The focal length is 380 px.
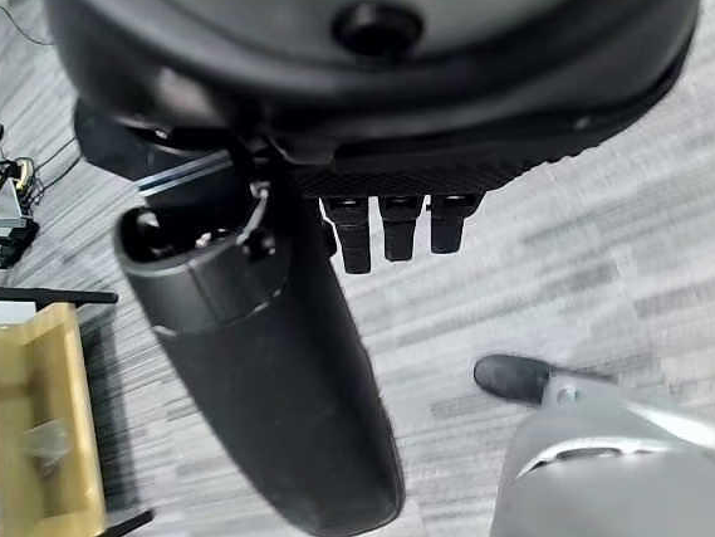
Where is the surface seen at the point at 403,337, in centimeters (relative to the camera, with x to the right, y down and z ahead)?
(8.1, 12.1, 65.5)

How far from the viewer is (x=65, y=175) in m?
1.151

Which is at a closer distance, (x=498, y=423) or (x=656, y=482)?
(x=656, y=482)

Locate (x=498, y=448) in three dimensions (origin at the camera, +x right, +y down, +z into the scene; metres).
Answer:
(0.215, 0.274, 0.567)

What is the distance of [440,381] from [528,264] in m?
0.232

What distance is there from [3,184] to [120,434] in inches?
36.85

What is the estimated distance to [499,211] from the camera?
61.6 centimetres

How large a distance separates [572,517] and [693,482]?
0.184ft

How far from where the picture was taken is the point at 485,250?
2.022 feet

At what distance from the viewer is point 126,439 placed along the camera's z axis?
0.911 m

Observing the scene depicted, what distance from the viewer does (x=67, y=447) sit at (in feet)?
2.753

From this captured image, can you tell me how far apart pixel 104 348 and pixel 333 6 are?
3.834ft

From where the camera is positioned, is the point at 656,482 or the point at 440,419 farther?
the point at 440,419

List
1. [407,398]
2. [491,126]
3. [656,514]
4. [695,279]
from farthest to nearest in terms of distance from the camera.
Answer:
[407,398] → [695,279] → [656,514] → [491,126]

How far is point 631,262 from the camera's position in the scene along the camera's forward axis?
53.5 cm

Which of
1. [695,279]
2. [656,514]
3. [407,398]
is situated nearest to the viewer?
[656,514]

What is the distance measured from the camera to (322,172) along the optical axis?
0.204ft

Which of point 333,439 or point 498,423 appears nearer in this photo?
point 333,439

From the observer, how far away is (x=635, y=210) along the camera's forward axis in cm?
54.2

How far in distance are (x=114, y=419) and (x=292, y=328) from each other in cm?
112.8

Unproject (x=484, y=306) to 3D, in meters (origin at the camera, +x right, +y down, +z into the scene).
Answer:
(0.202, 0.061, 0.603)

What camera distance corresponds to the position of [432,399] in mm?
619

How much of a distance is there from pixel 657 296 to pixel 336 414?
613 mm
